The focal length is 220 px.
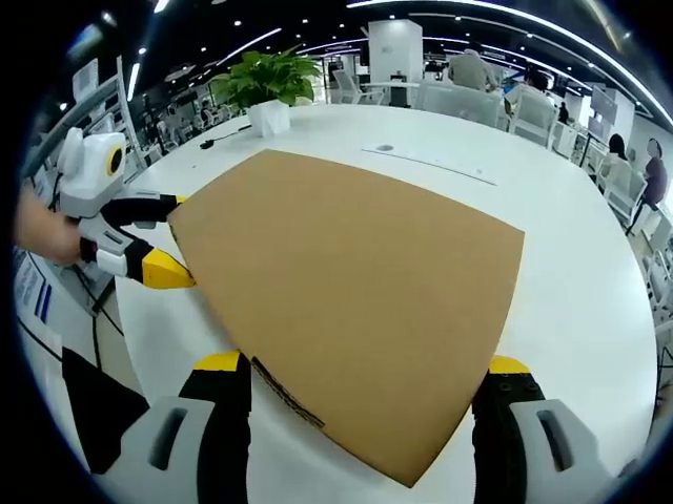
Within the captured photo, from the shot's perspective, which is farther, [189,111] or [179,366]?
[189,111]

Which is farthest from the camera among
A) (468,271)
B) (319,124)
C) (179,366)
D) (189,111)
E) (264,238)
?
(189,111)

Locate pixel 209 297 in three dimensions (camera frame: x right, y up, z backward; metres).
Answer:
(-0.081, -0.023, -0.104)

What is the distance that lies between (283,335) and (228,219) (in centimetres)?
11.5

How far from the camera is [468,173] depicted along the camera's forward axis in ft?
1.198

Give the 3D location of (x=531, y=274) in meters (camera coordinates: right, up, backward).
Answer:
(0.213, -0.021, -0.201)

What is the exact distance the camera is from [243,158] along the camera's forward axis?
52.3 centimetres

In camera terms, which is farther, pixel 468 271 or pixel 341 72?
pixel 341 72

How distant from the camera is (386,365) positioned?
76 millimetres

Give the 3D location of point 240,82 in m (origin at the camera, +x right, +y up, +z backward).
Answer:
(-0.324, 0.503, -0.422)

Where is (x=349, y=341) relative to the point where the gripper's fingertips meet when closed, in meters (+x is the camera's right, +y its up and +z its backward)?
(-0.013, 0.021, 0.043)

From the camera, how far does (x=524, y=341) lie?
15.2 cm

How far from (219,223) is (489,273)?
191 mm

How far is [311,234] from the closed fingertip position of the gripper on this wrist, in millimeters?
78

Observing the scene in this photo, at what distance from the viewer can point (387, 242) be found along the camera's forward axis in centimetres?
12.1

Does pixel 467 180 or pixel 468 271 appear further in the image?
pixel 467 180

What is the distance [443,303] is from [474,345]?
24 mm

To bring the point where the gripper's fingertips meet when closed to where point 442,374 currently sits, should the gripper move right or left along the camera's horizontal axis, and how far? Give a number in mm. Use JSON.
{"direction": "right", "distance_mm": 23}

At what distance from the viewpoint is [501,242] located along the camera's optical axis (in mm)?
113

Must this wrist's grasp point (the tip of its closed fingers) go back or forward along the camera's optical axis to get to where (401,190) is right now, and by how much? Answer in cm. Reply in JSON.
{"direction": "forward", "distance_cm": 2.7}

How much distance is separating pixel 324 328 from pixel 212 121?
6541mm

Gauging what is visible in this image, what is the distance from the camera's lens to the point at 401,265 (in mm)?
109

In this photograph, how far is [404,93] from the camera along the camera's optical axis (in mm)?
3835

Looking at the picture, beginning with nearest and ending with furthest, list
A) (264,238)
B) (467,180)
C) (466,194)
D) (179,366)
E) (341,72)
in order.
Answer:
(264,238) → (179,366) → (466,194) → (467,180) → (341,72)

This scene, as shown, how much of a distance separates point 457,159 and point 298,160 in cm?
36.7

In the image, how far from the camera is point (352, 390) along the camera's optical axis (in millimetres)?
71

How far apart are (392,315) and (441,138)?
1.947 ft
